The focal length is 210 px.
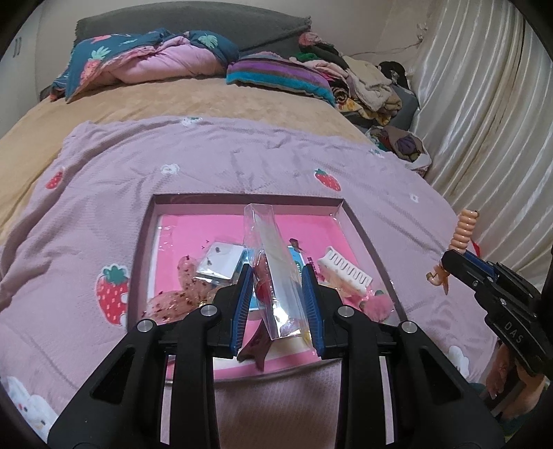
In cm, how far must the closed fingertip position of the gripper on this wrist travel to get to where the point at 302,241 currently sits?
18.3

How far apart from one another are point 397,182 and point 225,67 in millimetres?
1035

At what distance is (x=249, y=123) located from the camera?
53.8 centimetres

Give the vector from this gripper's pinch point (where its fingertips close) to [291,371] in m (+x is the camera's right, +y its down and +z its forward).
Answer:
(0.014, 0.102, 0.026)

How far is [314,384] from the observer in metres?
0.17

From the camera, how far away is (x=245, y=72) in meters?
0.86

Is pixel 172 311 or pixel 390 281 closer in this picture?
pixel 172 311

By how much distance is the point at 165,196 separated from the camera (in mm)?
262

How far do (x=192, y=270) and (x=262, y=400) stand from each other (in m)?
0.15

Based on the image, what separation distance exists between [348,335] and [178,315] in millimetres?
162

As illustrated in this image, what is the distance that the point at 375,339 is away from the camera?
0.200 feet

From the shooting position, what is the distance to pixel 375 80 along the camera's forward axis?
1324 mm

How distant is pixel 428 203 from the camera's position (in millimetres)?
499

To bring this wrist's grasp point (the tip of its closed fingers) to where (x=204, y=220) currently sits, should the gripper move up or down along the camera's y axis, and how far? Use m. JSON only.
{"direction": "up", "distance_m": 0.034}

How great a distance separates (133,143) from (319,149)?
451mm

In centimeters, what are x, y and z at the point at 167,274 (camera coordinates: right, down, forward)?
(-12.8, 6.4, 22.1)

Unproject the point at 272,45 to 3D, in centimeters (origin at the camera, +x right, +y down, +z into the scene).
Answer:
(-2.9, -150.9, 138.6)

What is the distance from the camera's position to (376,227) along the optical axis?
0.37m

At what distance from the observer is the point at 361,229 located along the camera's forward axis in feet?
1.02

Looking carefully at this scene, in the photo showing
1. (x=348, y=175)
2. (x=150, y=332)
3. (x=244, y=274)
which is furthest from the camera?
(x=348, y=175)

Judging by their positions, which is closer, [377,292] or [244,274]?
[244,274]

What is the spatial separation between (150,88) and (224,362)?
40.59 inches

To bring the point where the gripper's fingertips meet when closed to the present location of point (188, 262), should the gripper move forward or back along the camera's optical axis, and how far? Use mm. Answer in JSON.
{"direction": "forward", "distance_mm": 88}

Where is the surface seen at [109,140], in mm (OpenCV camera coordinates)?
(-363, -174, 333)

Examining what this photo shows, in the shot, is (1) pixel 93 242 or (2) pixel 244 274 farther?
(1) pixel 93 242

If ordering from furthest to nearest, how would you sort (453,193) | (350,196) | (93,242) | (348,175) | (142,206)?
1. (453,193)
2. (348,175)
3. (350,196)
4. (142,206)
5. (93,242)

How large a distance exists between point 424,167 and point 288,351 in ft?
5.26
